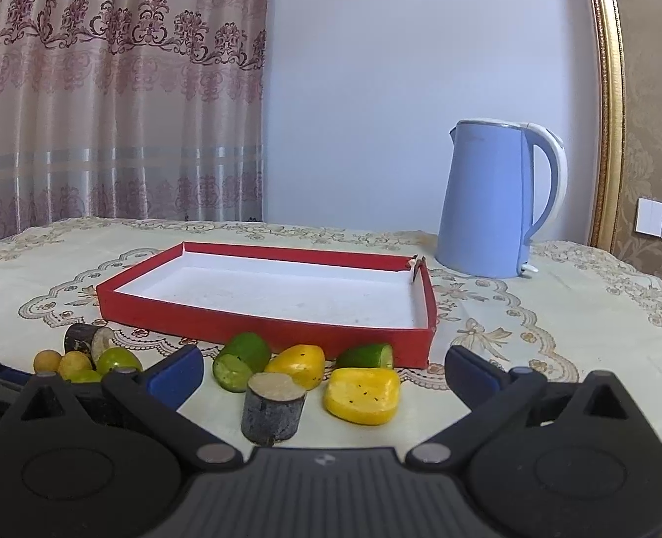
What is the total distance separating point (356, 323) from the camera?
0.347 meters

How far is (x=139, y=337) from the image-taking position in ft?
0.965

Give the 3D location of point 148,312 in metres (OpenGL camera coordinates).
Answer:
(-0.162, -0.040, -0.297)

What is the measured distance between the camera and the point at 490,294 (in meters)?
0.439

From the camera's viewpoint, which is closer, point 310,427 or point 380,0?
point 310,427

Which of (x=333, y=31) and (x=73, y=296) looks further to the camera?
(x=333, y=31)

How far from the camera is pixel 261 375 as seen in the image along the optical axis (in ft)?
0.701

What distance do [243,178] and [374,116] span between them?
59.5 cm

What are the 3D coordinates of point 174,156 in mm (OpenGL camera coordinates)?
(-533, 380, -1129)

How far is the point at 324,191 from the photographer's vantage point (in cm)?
136.6

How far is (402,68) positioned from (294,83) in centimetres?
43.4

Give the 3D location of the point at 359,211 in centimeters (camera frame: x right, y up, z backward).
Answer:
(10.3, 21.0, -132.6)

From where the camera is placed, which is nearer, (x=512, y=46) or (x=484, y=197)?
(x=484, y=197)

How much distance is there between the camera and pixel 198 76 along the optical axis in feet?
3.791

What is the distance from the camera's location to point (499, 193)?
47.7 cm

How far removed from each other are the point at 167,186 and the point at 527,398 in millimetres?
1252

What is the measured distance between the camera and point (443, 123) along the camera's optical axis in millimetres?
1093

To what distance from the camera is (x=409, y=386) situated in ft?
0.842

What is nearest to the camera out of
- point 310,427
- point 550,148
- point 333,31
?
point 310,427

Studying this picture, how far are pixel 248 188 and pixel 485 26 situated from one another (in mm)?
1108

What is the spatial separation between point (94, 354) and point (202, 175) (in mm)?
1194

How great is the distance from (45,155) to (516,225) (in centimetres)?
116.4

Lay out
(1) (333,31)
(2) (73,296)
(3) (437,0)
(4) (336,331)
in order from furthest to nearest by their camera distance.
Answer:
(1) (333,31)
(3) (437,0)
(2) (73,296)
(4) (336,331)
